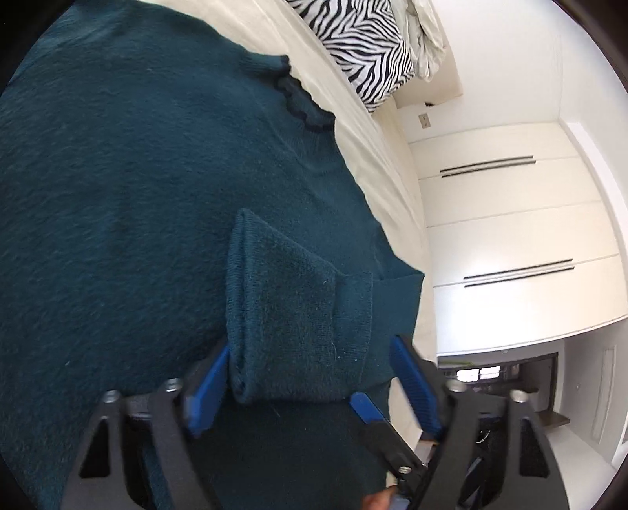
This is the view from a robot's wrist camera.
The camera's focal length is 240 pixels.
Query: Between pixel 311,241 and pixel 281,364, what's closest to the camera?
Result: Pixel 281,364.
Query: Pixel 317,66 is how far from the camera in mm?
Result: 290 mm.
Query: Distance of pixel 472,93 from the lens in mm?
Result: 1319 mm.
